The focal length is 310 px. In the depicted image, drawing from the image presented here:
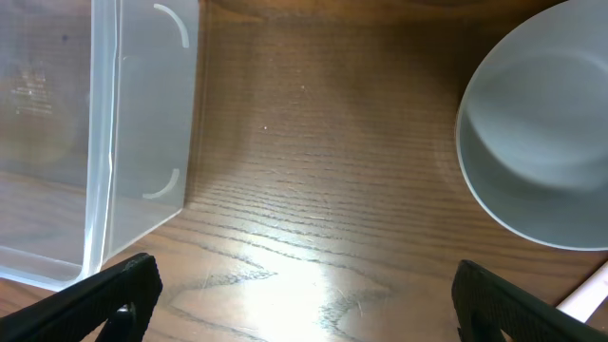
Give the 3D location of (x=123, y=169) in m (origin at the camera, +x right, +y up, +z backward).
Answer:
(-0.142, 0.000, -0.244)

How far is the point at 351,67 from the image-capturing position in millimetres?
203

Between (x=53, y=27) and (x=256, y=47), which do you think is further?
(x=53, y=27)

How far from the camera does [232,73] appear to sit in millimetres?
219

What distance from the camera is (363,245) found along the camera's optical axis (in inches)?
8.66

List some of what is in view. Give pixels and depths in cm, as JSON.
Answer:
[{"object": "container", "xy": [142, 113], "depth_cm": 23.4}, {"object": "grey bowl", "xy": [541, 133], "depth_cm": 18.6}]

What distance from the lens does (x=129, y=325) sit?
8.3 centimetres

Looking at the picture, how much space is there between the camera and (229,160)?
0.753 feet

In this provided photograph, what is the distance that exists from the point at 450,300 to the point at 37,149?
0.348 m

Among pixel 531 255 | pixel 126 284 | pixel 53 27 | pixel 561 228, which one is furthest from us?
pixel 53 27

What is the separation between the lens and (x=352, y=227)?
220 mm

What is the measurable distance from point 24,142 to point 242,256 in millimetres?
212

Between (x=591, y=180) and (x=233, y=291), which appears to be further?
(x=233, y=291)

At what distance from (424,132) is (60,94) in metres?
0.280

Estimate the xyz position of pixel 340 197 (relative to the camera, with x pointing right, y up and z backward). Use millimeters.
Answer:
(28, -19, -218)

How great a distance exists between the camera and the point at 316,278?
0.756 feet

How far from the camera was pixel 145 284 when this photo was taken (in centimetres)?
8.9

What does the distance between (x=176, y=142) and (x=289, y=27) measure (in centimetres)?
11.8
